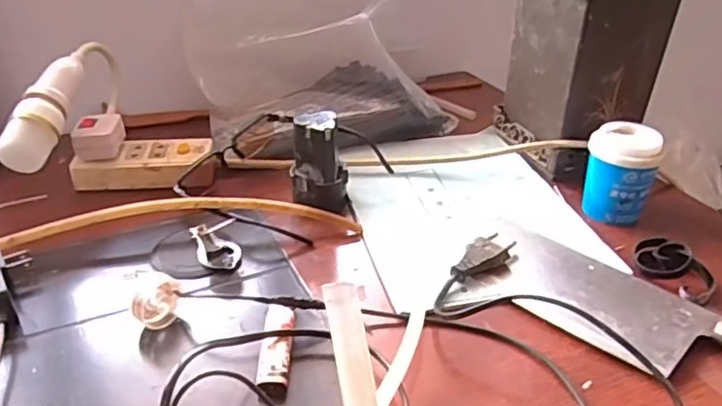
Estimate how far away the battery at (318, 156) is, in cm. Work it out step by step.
Edges: (323, 110), (323, 210)
Physical span ≈ 8.7 cm
Span in pixels = 210 − 110 = 100 px
Focal length ≈ 610 px
Depth = focal length × physical span ÷ span in pixels = 610 × 8.7 ÷ 100 = 53.1 cm
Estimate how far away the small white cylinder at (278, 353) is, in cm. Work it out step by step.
Edges: (285, 307), (271, 399)
Physical span ≈ 6.1 cm
Span in pixels = √((285 − 271)² + (399 − 307)²) = 93 px
Depth = focal length × physical span ÷ span in pixels = 610 × 6.1 ÷ 93 = 40.0 cm
